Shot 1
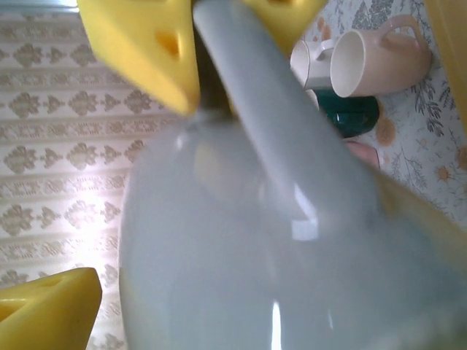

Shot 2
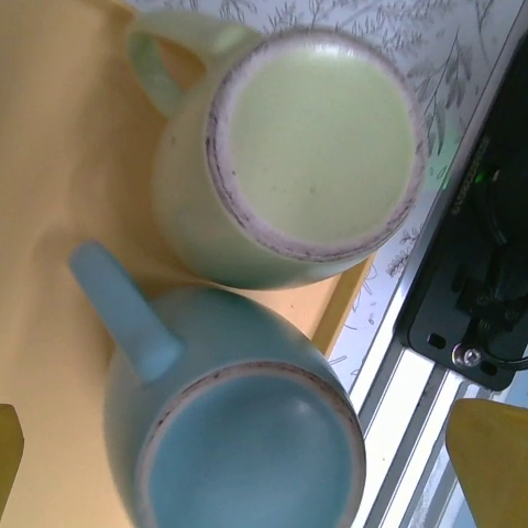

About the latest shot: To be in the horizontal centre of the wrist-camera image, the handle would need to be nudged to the right.
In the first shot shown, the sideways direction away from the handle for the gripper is left.
